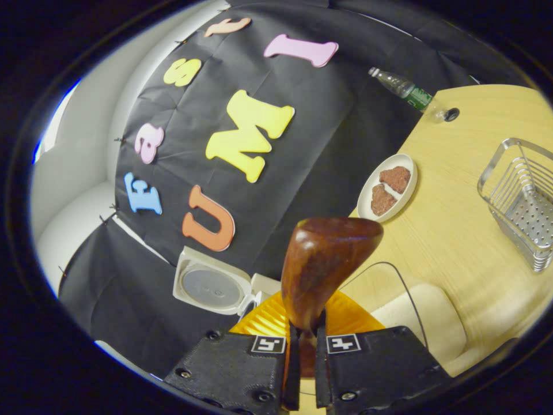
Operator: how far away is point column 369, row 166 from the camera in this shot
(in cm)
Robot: roughly 59.7 centimetres
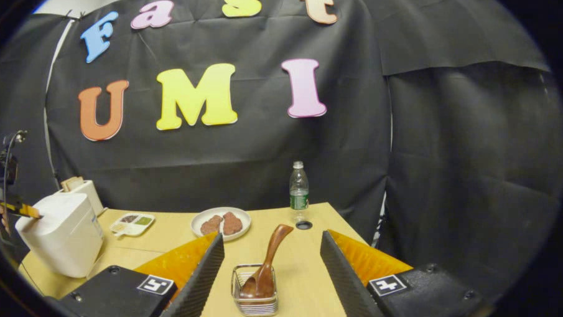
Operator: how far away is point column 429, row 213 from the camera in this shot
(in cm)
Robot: roughly 66.2 centimetres
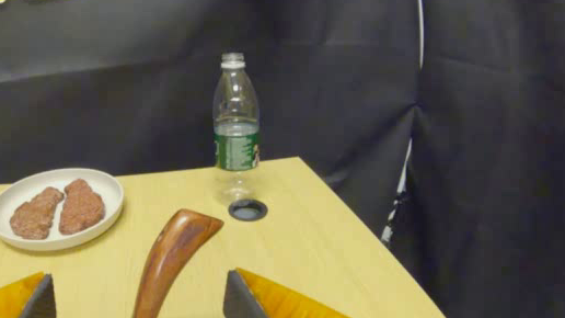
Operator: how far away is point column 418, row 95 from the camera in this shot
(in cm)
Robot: roughly 85.7 centimetres
